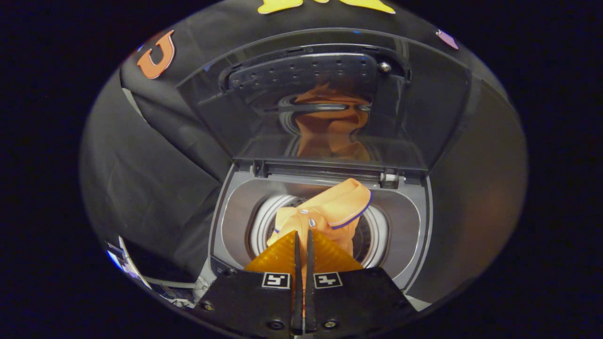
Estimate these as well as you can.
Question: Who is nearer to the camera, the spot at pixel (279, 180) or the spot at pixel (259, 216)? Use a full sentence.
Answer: In the depth comparison of the spot at pixel (279, 180) and the spot at pixel (259, 216), the closer one is the spot at pixel (279, 180).

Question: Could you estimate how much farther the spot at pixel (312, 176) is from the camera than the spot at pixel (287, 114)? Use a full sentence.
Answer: The distance from the camera to the spot at pixel (312, 176) exceeds that to the spot at pixel (287, 114) by 3.7 inches.

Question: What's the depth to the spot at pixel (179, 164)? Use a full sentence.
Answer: From where the picture was taken, the spot at pixel (179, 164) is about 26.2 inches away.

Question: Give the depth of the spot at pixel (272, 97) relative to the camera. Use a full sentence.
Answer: The distance from the camera to the spot at pixel (272, 97) is 5.4 inches.

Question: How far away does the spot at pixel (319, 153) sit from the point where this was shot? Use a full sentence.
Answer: In camera coordinates, the spot at pixel (319, 153) has a depth of 8.6 inches.

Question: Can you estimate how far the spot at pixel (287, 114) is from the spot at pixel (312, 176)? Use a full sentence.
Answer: Between the spot at pixel (312, 176) and the spot at pixel (287, 114), the distance is 5.1 inches.

